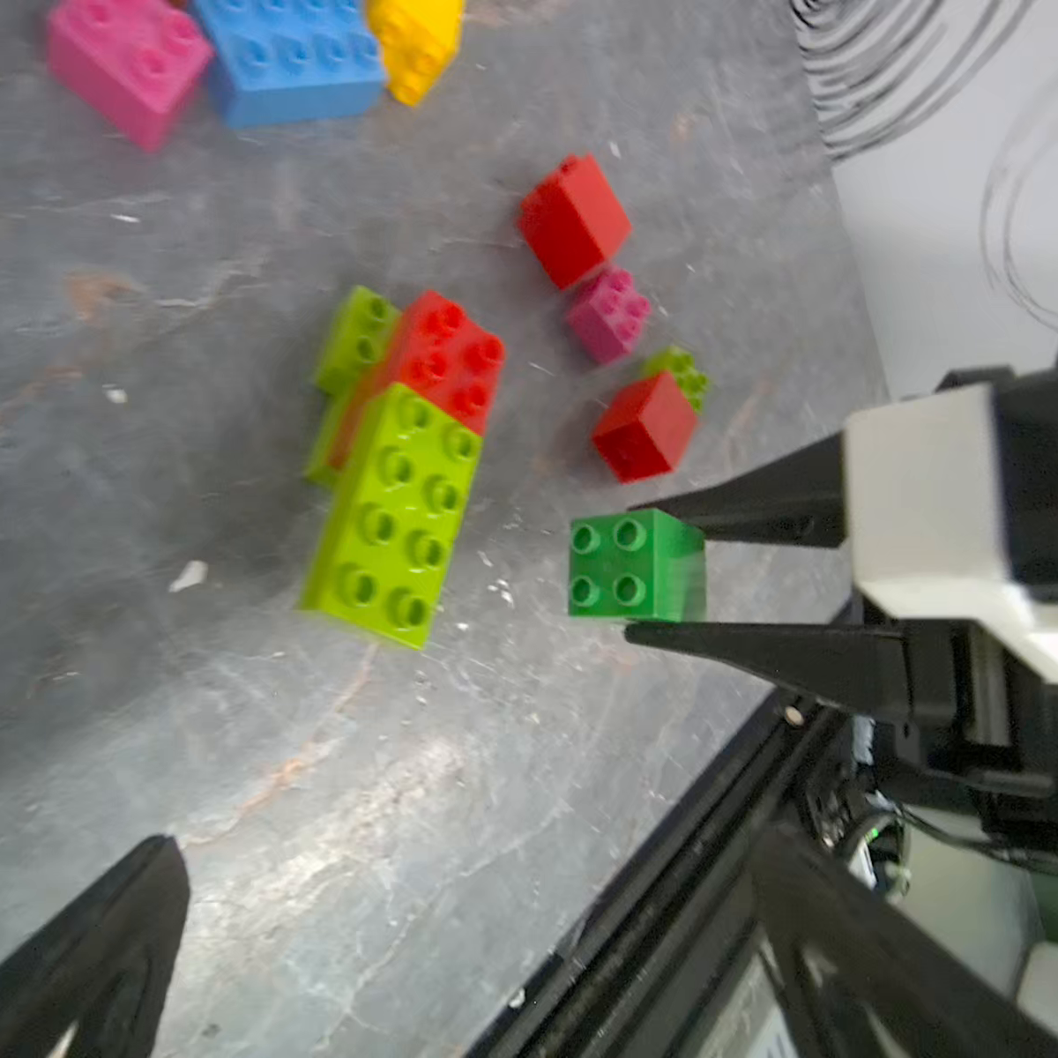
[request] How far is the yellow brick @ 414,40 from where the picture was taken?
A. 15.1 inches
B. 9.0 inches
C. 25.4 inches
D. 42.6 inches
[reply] B
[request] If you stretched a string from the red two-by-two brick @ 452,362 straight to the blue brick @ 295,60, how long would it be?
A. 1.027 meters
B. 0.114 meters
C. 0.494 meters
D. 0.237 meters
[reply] B
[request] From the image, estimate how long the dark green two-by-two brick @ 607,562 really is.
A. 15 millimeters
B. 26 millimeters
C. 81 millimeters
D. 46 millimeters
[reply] D
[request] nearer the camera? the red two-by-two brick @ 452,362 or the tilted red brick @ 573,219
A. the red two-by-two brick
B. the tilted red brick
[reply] A
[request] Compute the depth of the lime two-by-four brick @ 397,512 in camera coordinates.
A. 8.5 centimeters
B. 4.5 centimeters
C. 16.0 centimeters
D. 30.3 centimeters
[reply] C
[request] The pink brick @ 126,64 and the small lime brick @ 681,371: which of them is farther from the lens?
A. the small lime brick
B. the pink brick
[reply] A
